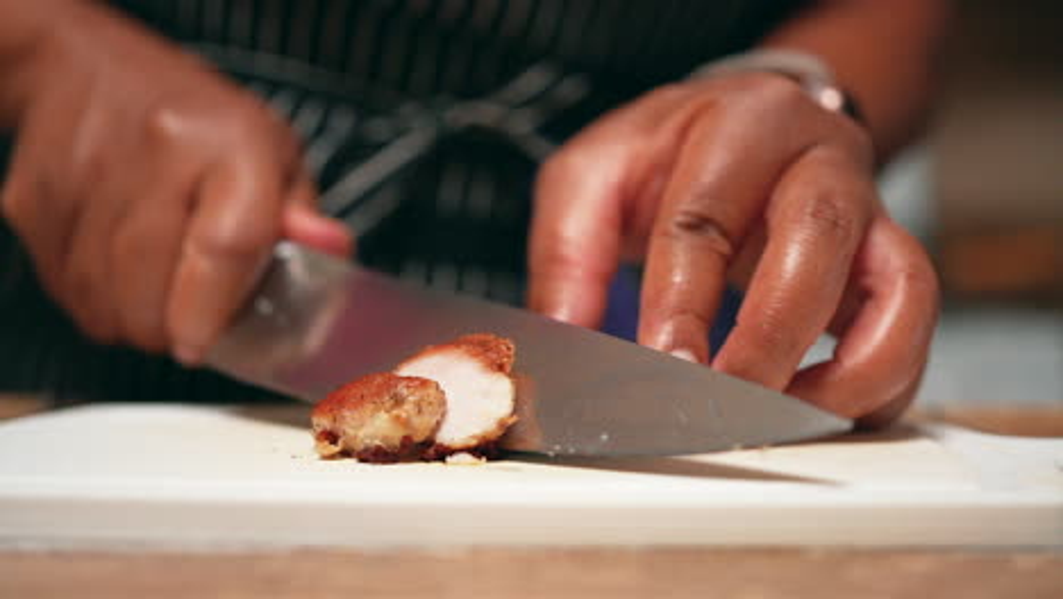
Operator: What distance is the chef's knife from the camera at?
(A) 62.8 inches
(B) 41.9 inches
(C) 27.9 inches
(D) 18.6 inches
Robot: D
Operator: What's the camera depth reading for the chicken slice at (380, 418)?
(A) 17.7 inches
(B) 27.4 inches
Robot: A
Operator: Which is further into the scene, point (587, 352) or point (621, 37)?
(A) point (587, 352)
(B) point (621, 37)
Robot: B
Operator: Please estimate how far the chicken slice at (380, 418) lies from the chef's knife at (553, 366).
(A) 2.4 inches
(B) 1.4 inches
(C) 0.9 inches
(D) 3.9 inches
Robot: A
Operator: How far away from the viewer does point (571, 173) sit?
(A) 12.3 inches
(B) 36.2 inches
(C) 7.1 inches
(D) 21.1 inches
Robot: D
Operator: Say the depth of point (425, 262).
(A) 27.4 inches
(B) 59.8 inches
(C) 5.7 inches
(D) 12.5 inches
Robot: A
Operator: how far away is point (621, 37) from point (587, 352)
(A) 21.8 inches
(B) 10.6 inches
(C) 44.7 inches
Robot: B
